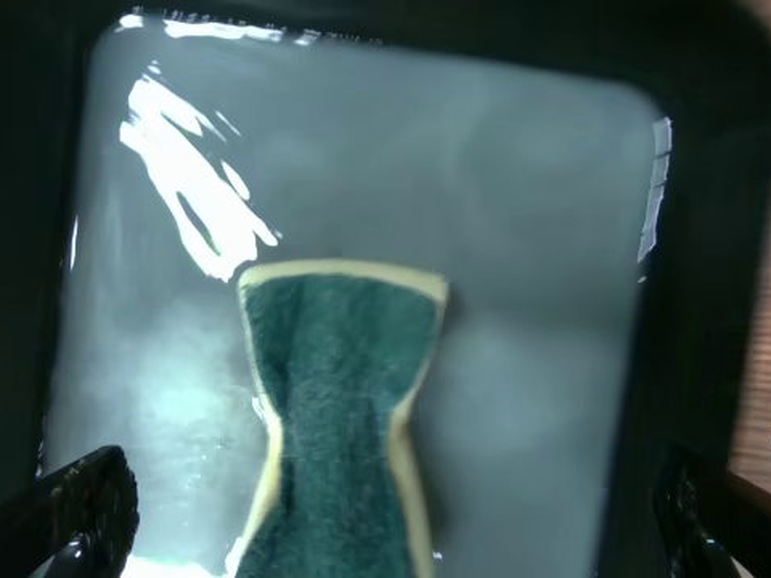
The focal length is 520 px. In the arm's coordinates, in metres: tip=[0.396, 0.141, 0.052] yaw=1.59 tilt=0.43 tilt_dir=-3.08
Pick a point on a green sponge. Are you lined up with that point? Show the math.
Green sponge: at (341, 315)
Going straight down, the gripper lands at: (393, 425)
Error right in the image ≈ -0.012 m
Error up in the image ≈ 0.026 m
Image right, in the arm's axes = (cos(yaw), sin(yaw)) = (cos(1.59), sin(1.59)) = (-0.019, 1.000)
Image up, in the arm's axes = (-sin(yaw), cos(yaw)) = (-1.000, -0.019)
Move = error right · image right + error up · image up = -0.012 · (-0.019, 1.000) + 0.026 · (-1.000, -0.019) = (-0.026, -0.012) m
New position = tip + move = (0.396, 0.141) + (-0.026, -0.012) = (0.370, 0.129) m
Length of the move = √((-0.026)² + (-0.012)²) = 0.029 m
Lined up (within 0.02 m)? 0.029 ≥ 0.02, so no
